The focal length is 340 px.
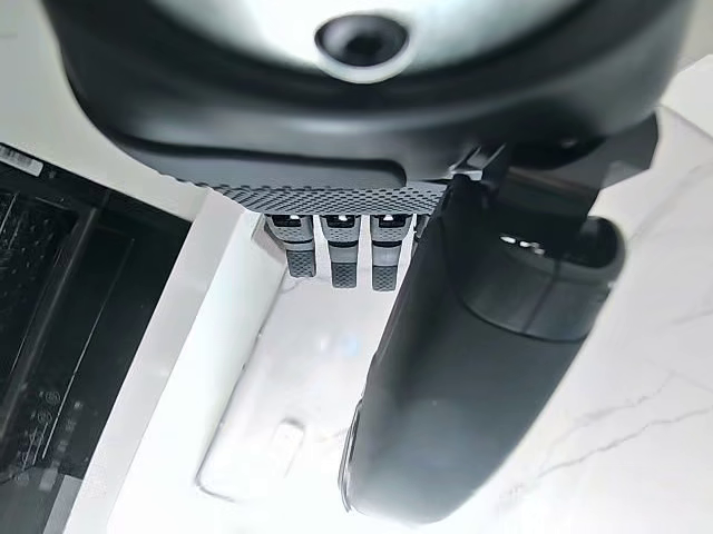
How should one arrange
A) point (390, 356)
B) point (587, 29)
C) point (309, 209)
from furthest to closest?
point (309, 209) > point (390, 356) > point (587, 29)

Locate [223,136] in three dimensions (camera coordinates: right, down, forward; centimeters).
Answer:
(-2.5, -2.4, 5.6)

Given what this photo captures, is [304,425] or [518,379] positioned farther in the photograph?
[304,425]

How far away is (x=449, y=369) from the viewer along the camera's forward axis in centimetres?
6.5

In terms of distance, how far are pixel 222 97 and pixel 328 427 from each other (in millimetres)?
554

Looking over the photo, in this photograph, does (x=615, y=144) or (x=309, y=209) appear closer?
(x=615, y=144)

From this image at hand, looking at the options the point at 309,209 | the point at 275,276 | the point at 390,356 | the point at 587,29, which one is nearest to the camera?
the point at 587,29

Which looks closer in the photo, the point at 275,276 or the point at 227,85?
the point at 227,85

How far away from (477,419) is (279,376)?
0.504 m

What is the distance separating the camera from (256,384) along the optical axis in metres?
0.527

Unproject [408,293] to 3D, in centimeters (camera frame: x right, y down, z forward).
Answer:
(0.7, 0.3, 6.9)

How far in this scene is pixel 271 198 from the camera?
9.4 centimetres

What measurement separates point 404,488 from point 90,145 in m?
0.387

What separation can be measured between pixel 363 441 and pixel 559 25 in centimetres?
9.0

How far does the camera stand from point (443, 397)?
6.8 cm

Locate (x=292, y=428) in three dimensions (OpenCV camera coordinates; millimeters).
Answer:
(-125, 234, 531)

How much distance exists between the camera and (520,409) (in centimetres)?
6.5

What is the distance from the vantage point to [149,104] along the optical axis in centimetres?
5.2

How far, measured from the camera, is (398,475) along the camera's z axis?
0.082 meters

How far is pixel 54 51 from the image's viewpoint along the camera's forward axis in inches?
11.71

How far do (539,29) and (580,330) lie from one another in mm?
46

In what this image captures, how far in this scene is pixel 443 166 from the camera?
60 millimetres

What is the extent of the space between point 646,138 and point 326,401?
21.30 inches
